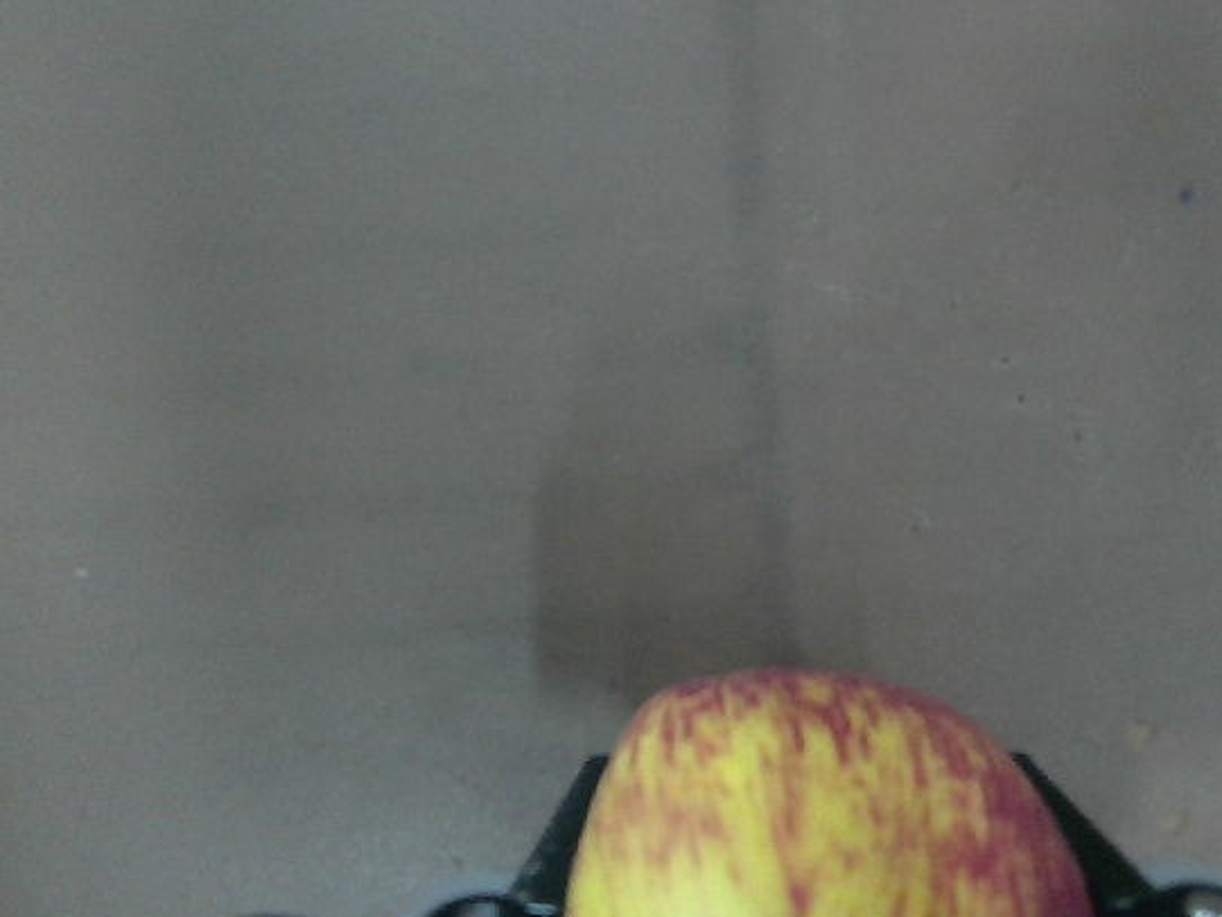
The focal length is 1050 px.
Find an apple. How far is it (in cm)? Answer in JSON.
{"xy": [791, 821], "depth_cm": 10.3}
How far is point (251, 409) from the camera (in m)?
0.157
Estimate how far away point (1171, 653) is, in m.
0.152
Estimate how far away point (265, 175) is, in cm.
15.5
